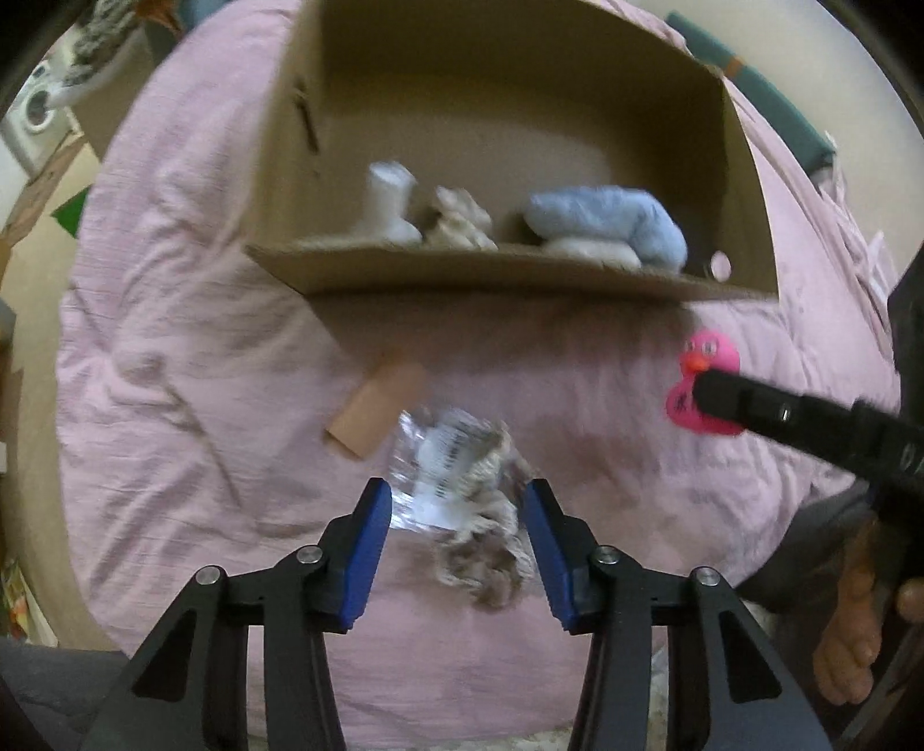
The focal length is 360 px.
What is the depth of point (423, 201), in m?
0.192
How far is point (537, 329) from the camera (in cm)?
19.6
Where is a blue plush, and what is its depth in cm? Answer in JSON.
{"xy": [607, 223], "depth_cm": 16.7}
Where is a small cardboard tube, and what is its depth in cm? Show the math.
Position in the image: (376, 405)
Edges: (344, 448), (416, 362)
Span in the image = √((416 - 344)² + (448 - 362)²) = 112 px
Actual span ≈ 5.4 cm
Distance from the camera = focal length × actual span / span in the image = 360 × 5.4 / 112 = 17.4 cm
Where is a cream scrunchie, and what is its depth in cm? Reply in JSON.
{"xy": [459, 223], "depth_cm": 17.4}
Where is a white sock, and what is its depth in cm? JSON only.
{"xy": [388, 203], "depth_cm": 13.6}
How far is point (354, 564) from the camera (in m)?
0.077
